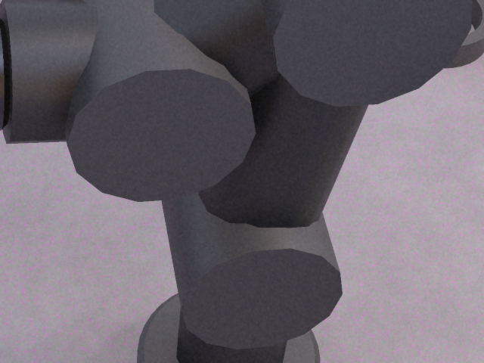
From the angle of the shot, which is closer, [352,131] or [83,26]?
[83,26]

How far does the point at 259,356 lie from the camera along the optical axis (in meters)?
0.722

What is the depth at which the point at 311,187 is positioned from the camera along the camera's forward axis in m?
0.618

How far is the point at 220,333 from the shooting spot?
671 mm

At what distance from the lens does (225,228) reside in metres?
0.638

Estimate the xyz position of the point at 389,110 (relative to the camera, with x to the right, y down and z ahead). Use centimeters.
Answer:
(11.8, -5.7, 98.5)

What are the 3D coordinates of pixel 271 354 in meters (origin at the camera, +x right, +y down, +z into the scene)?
(0.018, 0.102, 0.731)

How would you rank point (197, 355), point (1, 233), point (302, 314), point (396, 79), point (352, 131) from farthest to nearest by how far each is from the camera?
1. point (1, 233)
2. point (197, 355)
3. point (302, 314)
4. point (352, 131)
5. point (396, 79)

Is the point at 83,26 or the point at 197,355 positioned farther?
the point at 197,355

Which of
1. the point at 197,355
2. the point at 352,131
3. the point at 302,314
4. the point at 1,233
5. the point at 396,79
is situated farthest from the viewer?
the point at 1,233

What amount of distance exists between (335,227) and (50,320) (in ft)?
0.715

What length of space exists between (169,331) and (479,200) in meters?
0.281

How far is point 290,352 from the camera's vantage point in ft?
2.542

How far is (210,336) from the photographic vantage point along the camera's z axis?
0.671 metres

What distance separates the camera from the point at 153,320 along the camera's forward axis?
782 millimetres

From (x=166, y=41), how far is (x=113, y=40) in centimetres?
2.5

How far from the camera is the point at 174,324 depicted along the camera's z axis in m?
0.781

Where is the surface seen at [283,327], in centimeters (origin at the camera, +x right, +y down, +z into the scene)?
(2.3, 8.0, 67.7)

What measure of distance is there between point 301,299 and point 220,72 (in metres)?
0.162

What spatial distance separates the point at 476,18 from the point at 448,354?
350 millimetres

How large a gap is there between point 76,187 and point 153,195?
1.020ft

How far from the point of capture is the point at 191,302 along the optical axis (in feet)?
2.117

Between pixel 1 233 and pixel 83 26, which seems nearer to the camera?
pixel 83 26
